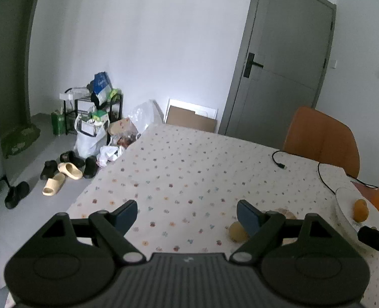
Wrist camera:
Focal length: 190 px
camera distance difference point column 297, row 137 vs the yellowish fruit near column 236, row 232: 43.4 cm
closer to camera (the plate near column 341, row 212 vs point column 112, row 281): point column 112, row 281
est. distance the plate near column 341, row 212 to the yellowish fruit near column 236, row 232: 23.1 cm
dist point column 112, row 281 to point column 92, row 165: 153.2 cm
